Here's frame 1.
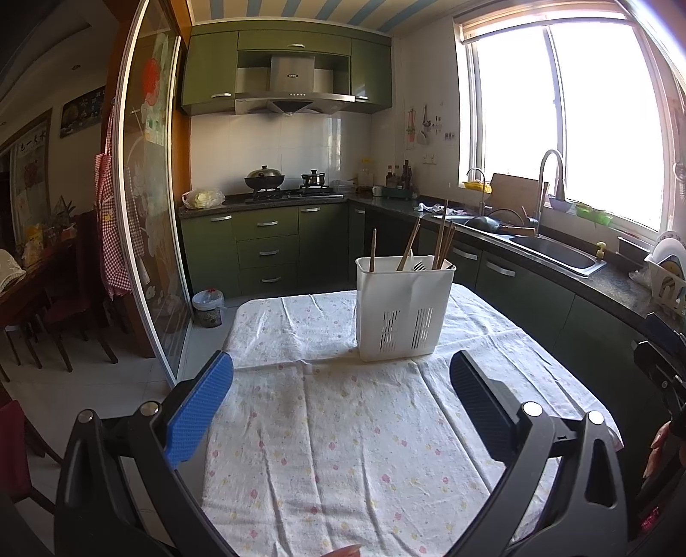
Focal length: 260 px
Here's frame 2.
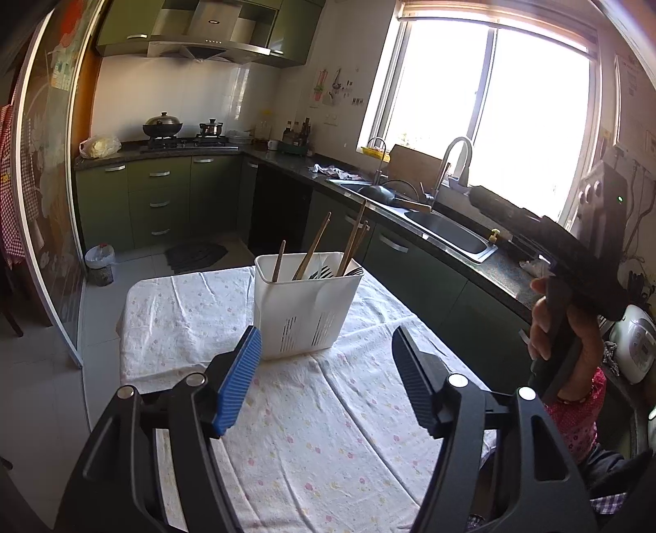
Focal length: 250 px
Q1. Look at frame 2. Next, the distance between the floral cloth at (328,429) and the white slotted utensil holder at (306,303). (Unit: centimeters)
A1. That's roughly 18.0 centimetres.

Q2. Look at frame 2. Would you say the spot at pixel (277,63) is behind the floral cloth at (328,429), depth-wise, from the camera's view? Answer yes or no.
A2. yes

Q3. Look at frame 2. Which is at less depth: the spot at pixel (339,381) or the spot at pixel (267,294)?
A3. It's the spot at pixel (267,294).

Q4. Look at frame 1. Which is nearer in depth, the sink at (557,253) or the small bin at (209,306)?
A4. The sink is nearer.

